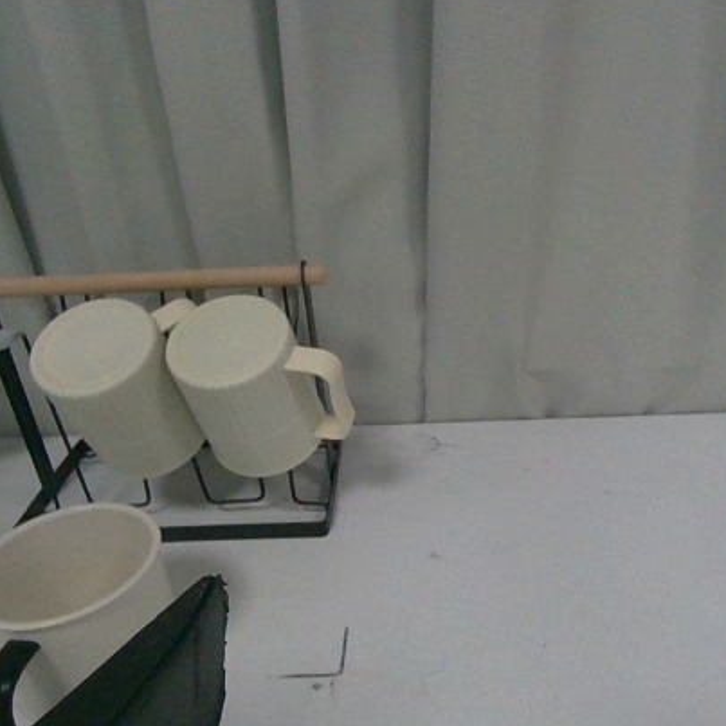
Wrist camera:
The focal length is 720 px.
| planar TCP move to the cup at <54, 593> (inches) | 9 left, then 9 down |
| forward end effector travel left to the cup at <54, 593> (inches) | 9 |
